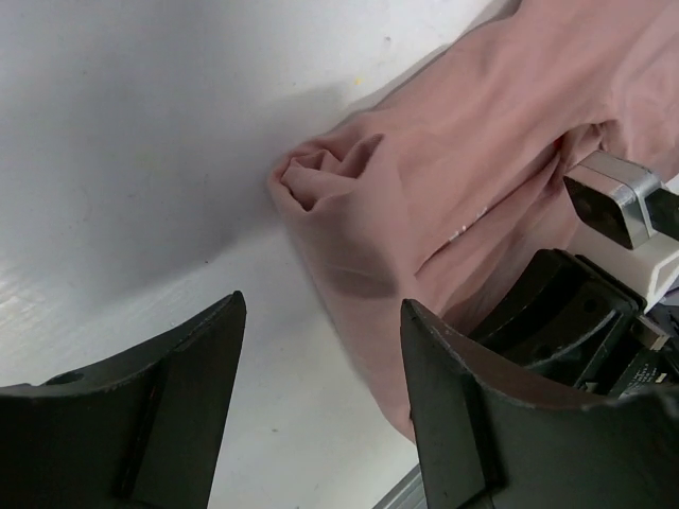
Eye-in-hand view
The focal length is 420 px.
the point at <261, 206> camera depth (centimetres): 17.2
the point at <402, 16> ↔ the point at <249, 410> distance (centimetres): 20.0
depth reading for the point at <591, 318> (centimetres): 20.6
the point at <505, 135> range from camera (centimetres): 22.0
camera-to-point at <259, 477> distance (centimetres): 24.2
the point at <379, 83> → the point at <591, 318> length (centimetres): 15.5
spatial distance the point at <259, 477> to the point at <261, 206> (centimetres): 16.7
